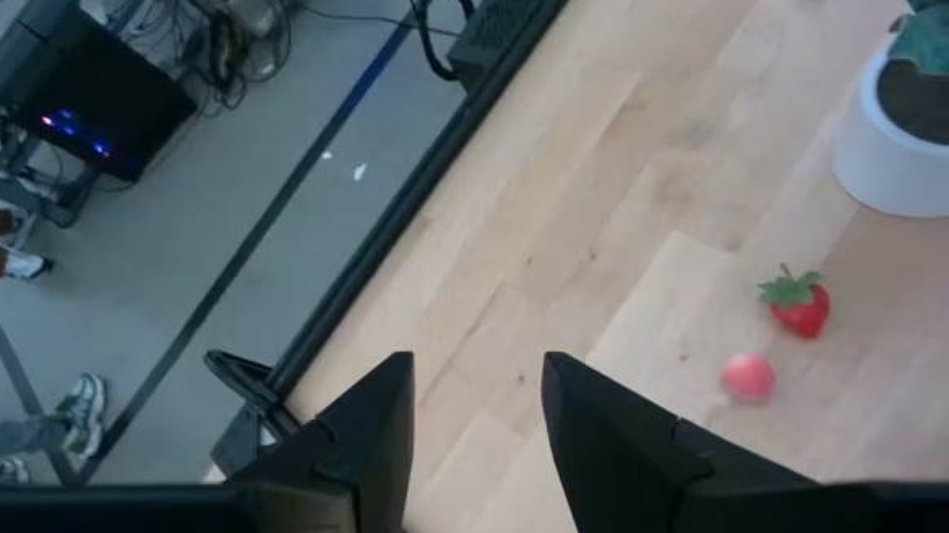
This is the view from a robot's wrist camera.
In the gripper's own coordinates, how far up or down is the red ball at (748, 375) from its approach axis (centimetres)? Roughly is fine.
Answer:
down by 11cm
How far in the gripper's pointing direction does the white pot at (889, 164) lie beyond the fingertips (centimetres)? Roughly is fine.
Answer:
about 22cm
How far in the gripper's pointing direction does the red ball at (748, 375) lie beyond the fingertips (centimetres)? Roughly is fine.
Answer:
about 19cm
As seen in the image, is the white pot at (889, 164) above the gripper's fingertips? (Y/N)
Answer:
Y
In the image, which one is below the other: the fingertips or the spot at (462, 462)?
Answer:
the spot at (462, 462)
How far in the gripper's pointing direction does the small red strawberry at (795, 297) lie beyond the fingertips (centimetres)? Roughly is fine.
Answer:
about 21cm
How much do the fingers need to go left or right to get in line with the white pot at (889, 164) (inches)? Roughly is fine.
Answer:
right by 10in
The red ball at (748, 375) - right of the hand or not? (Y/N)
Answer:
Y
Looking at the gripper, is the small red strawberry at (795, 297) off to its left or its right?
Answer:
right
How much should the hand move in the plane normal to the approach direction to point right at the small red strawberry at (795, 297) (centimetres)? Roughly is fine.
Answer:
right by 22cm and down by 6cm
